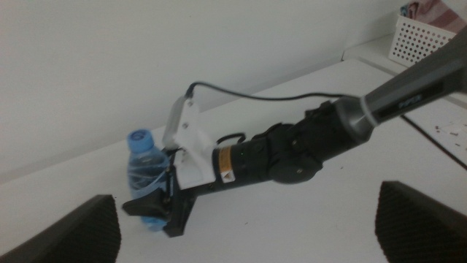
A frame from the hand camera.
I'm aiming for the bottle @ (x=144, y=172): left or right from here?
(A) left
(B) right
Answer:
A
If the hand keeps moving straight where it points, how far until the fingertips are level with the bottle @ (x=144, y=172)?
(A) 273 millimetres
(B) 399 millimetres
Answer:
A
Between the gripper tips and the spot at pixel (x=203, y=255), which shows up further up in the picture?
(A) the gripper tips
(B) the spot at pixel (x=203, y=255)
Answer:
A
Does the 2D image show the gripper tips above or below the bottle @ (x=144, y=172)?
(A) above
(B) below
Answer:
B
